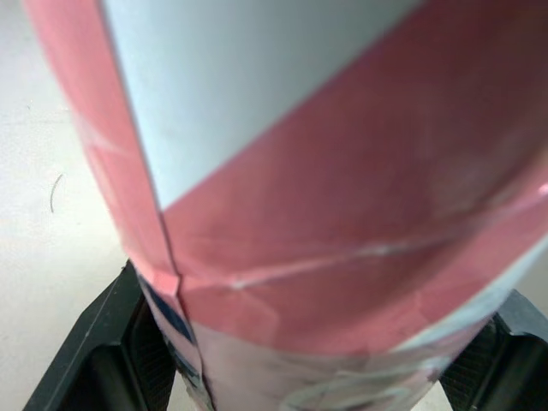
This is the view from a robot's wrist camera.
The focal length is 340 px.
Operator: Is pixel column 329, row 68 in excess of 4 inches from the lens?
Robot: nope
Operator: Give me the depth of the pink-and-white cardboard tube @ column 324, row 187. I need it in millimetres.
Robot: Roughly 45 millimetres.
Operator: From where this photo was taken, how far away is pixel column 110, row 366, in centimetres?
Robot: Estimated at 6.1 centimetres.
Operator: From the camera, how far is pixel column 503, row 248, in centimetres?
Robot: Roughly 6.1 centimetres from the viewpoint.
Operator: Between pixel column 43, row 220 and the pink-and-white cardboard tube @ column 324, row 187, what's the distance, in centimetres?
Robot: It's about 11.3 centimetres.
